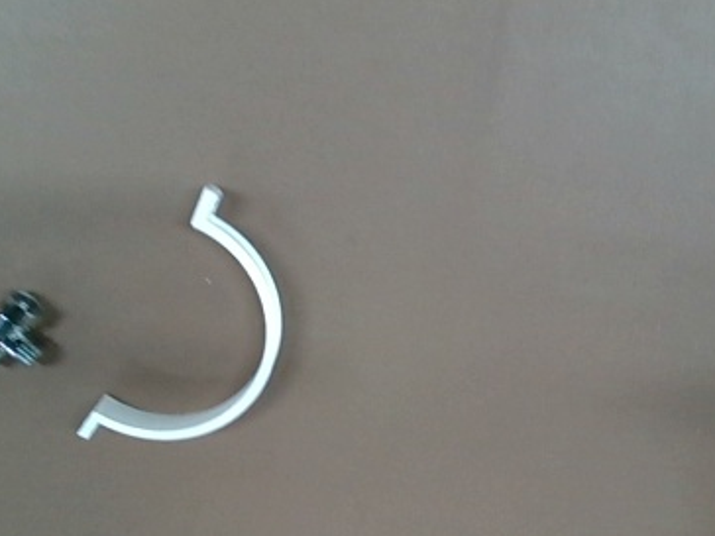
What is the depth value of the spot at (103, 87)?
Approx. 19.2 in.
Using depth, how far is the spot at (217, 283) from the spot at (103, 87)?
Approx. 5.5 in.
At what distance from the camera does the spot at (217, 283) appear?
Approx. 20.2 in.
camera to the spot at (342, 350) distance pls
Approx. 20.5 in.
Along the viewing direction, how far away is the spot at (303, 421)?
Approx. 21.0 in.
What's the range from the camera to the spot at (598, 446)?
Approx. 21.0 in.
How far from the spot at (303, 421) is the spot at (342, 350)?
Approx. 2.4 in.
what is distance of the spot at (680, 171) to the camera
Approx. 19.4 in.
